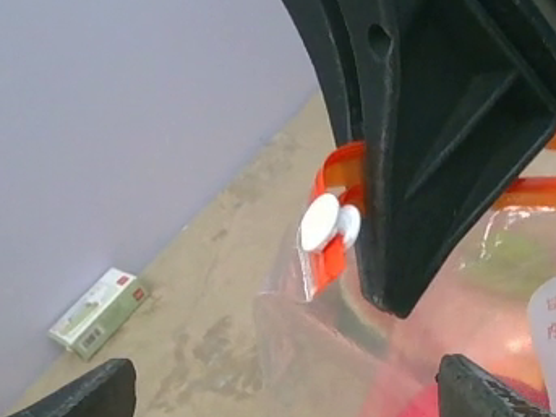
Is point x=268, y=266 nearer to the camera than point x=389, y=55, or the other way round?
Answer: Looking at point x=389, y=55 and point x=268, y=266, what sits nearer the lens is point x=389, y=55.
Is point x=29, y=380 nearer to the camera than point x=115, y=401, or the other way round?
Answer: Looking at point x=115, y=401 and point x=29, y=380, what sits nearer the lens is point x=115, y=401.
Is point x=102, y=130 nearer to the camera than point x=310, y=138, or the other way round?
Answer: Looking at point x=310, y=138 and point x=102, y=130, what sits nearer the lens is point x=102, y=130.
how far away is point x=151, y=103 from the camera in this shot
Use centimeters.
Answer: Relative to the camera, point x=151, y=103 sits at a depth of 81.7cm.
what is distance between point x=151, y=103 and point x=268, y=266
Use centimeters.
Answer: Point x=268, y=266 lies at a distance from point x=151, y=103 of about 26.1cm.
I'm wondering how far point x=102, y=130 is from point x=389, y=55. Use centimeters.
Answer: The estimated distance from point x=102, y=130 to point x=389, y=55 is 65.7cm.
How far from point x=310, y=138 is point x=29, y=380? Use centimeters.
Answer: A string stretched from point x=29, y=380 to point x=310, y=138 would measure 48.4cm.
